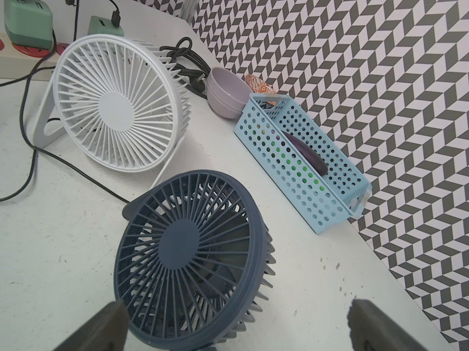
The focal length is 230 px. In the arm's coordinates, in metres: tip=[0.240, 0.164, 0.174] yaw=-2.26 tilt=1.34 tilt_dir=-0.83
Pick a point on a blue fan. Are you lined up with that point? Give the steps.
Blue fan: at (192, 245)
Going straight down, the gripper lands at: (166, 349)
Gap right in the image ≈ 0.004 m
Gap up in the image ≈ 0.059 m
Image right, in the arm's axes = (cos(yaw), sin(yaw)) = (cos(-2.26), sin(-2.26)) = (-0.636, -0.772)
Image up, in the arm's axes = (-sin(yaw), cos(yaw)) = (0.772, -0.636)
Move = gap right · image right + gap up · image up = 0.004 · (-0.636, -0.772) + 0.059 · (0.772, -0.636) = (0.043, -0.041) m
Target = tip + move = (0.240, 0.164) + (0.043, -0.041) = (0.283, 0.123) m
Distance to move = √(0.043² + (-0.041)²) = 0.059 m
Lined up (within 0.02 m)? 0.059 ≥ 0.02, so no
